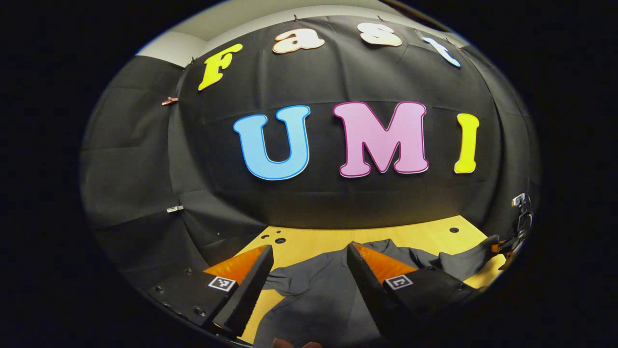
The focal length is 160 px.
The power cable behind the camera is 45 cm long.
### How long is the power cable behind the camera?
The power cable behind the camera is 45 cm long.

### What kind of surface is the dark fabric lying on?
A light wooden tabletop

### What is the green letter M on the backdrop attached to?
The letter M is pink rather than green, and it's on the black cloth.

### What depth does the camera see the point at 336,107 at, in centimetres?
49.2 cm.

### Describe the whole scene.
A fisheye view shows a gripper's two dark fingers with orange parts and small square markers, reaching over a surface with dark grey fabric on it. Behind it hangs a black cloth with colourful letters spelling "Fast UMI".

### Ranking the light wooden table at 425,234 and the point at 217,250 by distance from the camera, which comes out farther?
The point at 217,250.

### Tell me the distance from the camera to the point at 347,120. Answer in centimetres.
49.7 cm.

